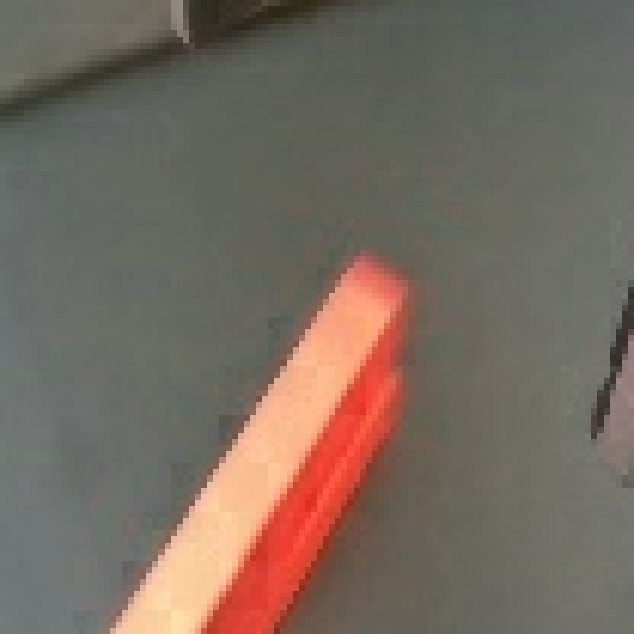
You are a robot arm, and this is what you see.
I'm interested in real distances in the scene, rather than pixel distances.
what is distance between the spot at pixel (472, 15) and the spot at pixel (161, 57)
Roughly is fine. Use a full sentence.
The Euclidean distance from the spot at pixel (472, 15) to the spot at pixel (161, 57) measures 4 inches.
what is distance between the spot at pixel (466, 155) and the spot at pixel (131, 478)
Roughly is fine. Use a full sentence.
The Euclidean distance from the spot at pixel (466, 155) to the spot at pixel (131, 478) measures 5 inches.
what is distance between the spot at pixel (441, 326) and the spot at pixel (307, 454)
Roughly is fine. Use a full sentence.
The Euclidean distance from the spot at pixel (441, 326) to the spot at pixel (307, 454) measures 3 inches.
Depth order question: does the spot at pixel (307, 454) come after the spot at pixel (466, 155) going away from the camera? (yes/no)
no
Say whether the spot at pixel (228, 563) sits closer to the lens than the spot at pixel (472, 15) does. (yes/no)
yes
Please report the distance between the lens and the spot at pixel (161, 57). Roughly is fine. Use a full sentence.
The depth of the spot at pixel (161, 57) is 13 inches.
